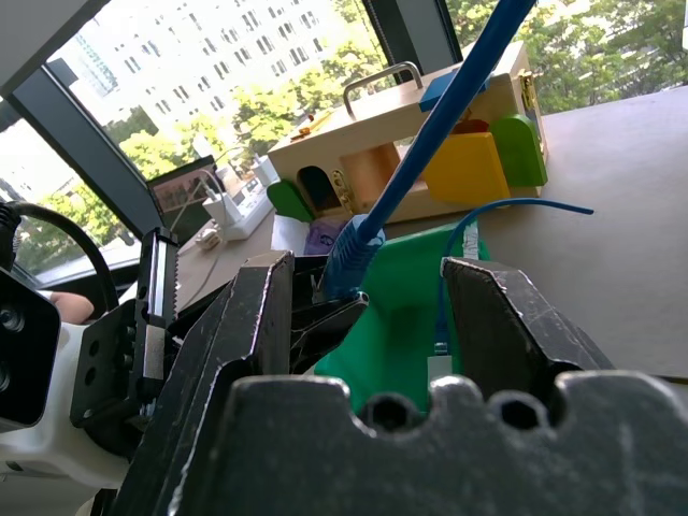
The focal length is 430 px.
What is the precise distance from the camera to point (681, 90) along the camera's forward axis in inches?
19.47

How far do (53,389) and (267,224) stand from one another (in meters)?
0.680

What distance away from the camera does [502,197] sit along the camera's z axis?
42.3cm

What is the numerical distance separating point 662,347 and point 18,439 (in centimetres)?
34.8

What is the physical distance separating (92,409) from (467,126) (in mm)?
378

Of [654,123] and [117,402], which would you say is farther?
[654,123]

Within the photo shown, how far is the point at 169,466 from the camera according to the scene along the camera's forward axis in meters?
0.061

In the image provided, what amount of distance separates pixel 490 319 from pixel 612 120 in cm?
56.1

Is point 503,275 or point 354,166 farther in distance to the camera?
point 354,166

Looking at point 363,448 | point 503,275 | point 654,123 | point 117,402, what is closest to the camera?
point 363,448

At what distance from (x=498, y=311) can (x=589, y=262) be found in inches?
13.54

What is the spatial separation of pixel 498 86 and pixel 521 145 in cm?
5.7

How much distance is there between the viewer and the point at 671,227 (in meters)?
0.352

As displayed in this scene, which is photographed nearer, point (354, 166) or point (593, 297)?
point (593, 297)

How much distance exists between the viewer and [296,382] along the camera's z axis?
6.3 cm

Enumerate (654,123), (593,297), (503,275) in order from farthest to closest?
(654,123) → (593,297) → (503,275)

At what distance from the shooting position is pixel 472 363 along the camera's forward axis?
8.9 cm

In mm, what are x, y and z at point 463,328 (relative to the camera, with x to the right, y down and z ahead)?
(29, 16, 98)

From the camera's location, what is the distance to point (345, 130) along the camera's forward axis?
48.6 centimetres

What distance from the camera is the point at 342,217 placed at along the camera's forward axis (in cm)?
58.1

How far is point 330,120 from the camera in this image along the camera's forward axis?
53.7 cm

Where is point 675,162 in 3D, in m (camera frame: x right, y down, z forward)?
(0.330, -0.095, 0.409)

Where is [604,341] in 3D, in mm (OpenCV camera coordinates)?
(192, 58, 302)
